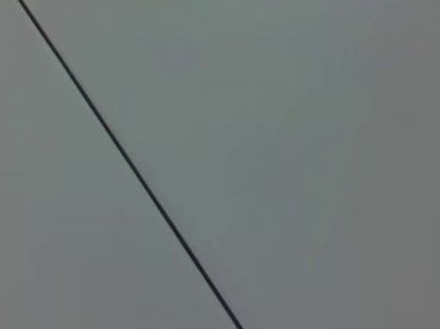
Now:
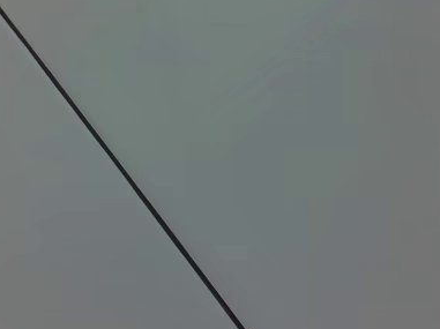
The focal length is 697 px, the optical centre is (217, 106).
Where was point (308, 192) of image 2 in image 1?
[317, 219]
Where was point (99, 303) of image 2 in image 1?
[119, 309]
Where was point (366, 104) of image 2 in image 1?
[375, 140]
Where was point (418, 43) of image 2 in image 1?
[427, 86]
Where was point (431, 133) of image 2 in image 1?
[433, 172]
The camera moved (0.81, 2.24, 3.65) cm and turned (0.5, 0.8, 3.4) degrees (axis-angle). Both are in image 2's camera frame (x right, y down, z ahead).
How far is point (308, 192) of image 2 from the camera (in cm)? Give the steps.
Match in image 1: (317, 219)
Lens distortion: small
Corrected for the turn = (317, 219) rotated by (-0.5, -0.8, -3.4) degrees = (314, 219)
Shift in y = 219 - 192 = 27 px
Pixels from centre = 219 - 106 = 113 px
Depth = (focal length × move down - pixels from centre × move ahead) / shift = (697 × 2.24 - 113 × 3.65) / 27 = (1561.28 - 412.45) / 27 = 1148.83 / 27 = 42.5 cm
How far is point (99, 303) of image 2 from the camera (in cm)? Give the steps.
Match in image 1: (119, 309)
Lens distortion: small
Corrected for the turn = (119, 309) rotated by (-0.5, -0.8, -3.4) degrees = (121, 322)
Shift in x = 121 - 99 = 22 px
Pixels from centre = 121 - 217 = -96 px
Depth = (focal length × move right - pixels from centre × move ahead) / shift = (697 × 0.81 - (-96) × 3.65) / 22 = (564.57 - (-350.4)) / 22 = 914.97 / 22 = 41.6 cm
